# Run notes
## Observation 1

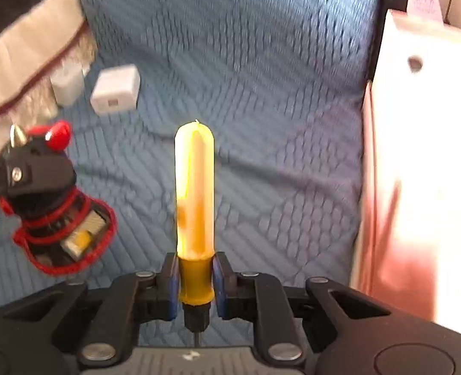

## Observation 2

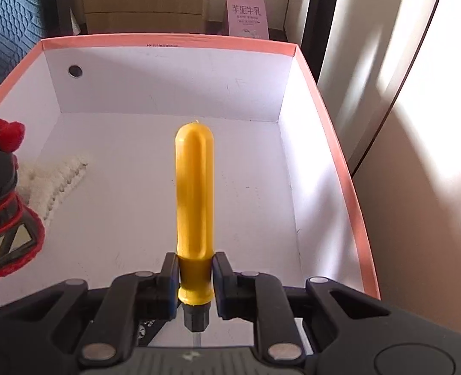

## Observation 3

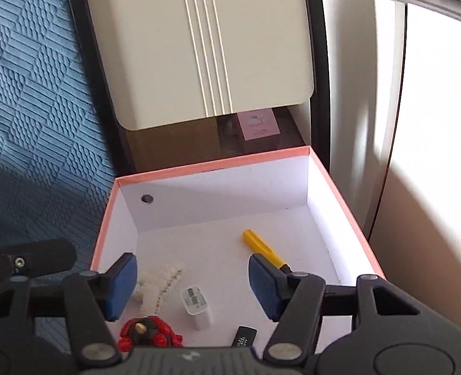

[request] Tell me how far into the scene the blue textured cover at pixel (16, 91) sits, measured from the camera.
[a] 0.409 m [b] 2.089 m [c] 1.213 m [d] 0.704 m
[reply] [a] 0.409 m
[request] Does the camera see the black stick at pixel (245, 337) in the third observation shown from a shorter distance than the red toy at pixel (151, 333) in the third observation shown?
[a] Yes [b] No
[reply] [b] No
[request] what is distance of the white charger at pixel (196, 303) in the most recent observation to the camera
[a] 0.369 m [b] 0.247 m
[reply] [a] 0.369 m
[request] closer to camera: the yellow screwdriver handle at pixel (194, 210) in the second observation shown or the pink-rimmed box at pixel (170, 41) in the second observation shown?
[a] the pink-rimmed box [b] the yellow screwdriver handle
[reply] [b] the yellow screwdriver handle
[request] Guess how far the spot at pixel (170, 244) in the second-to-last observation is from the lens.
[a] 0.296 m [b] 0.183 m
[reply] [a] 0.296 m
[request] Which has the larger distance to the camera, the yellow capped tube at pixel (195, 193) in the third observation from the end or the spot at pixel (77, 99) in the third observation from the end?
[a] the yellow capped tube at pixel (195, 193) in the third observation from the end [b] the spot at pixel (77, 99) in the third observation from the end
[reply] [b] the spot at pixel (77, 99) in the third observation from the end
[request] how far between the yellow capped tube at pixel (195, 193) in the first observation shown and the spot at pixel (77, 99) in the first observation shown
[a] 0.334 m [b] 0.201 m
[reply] [a] 0.334 m
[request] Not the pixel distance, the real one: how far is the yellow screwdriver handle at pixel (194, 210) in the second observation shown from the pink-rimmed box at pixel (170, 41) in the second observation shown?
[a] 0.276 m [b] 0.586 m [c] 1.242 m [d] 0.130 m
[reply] [a] 0.276 m
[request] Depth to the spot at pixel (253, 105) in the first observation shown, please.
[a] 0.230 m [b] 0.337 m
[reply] [b] 0.337 m
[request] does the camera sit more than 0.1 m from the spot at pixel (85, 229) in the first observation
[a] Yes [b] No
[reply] [a] Yes
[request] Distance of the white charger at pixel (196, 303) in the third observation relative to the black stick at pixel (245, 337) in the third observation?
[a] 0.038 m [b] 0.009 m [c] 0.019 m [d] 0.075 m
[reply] [d] 0.075 m
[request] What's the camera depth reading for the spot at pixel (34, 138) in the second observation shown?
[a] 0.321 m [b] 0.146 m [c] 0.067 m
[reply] [a] 0.321 m
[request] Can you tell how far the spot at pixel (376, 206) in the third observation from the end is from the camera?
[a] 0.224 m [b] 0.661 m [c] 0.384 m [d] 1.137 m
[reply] [a] 0.224 m
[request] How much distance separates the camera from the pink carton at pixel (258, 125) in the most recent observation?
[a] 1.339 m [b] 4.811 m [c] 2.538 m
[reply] [a] 1.339 m
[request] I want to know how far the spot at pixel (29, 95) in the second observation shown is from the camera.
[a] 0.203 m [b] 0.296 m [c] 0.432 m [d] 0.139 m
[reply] [b] 0.296 m
